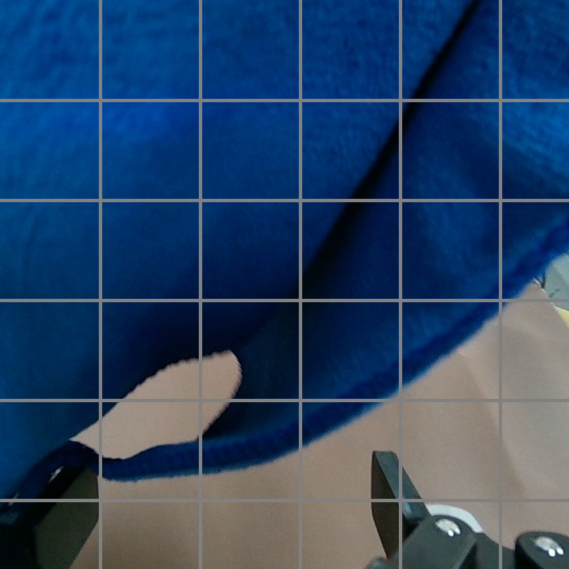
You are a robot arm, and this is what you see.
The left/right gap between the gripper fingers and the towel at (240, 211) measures 5 millimetres to the right.
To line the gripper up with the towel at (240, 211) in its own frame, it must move 83 millimetres up.
